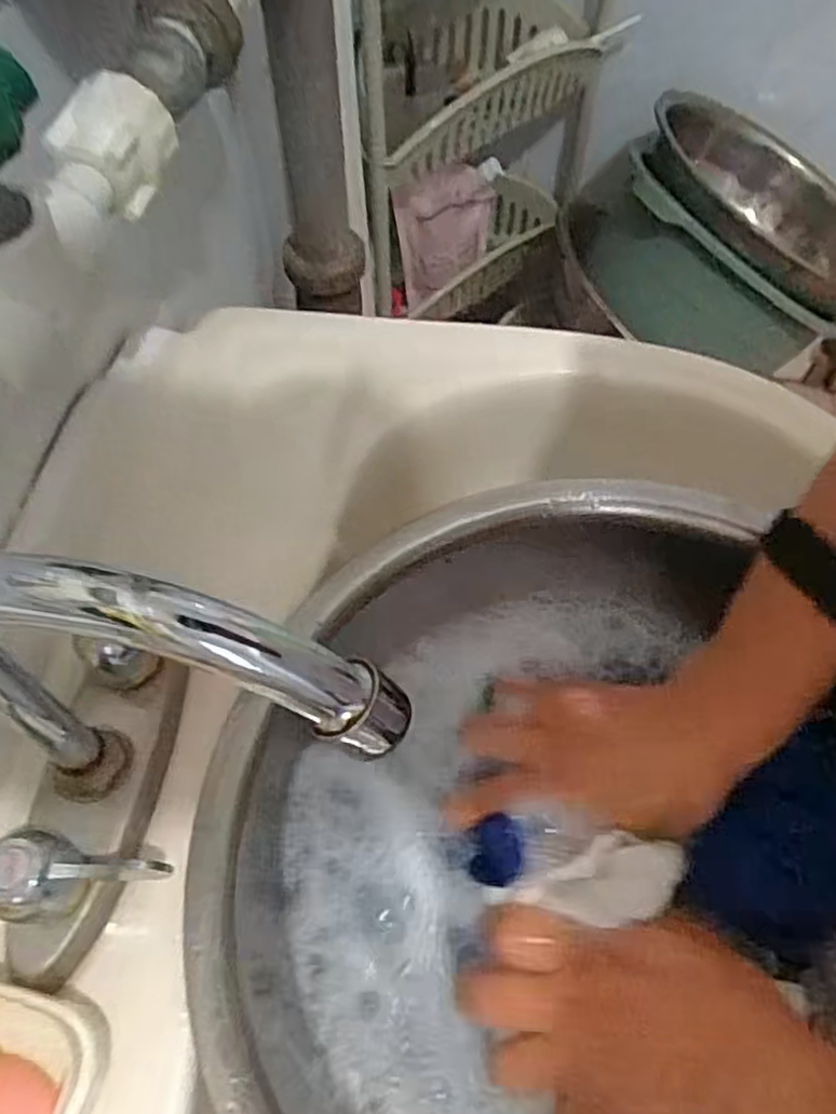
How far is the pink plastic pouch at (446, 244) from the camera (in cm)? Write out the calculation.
Endpoints: (414, 179), (414, 313)
Physical span ≈ 19.5 cm
Apparent span = 313 − 179 = 134 px
Focal length ≈ 770 px
Distance from the camera = focal length × physical span ÷ apparent span = 770 × 19.5 ÷ 134 = 112.1 cm
